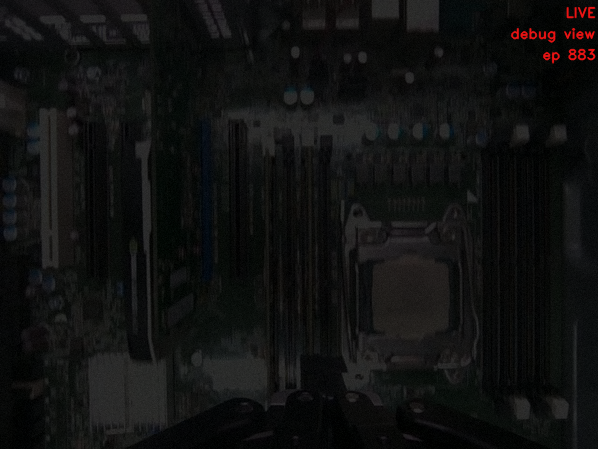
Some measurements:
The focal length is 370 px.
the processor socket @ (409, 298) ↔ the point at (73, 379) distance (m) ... 0.200
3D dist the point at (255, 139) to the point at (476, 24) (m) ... 0.143
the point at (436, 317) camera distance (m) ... 0.206
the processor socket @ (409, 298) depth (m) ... 0.206
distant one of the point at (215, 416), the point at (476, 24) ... point at (476, 24)
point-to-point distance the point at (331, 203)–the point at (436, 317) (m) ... 0.087
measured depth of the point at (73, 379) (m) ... 0.214
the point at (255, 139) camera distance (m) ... 0.212
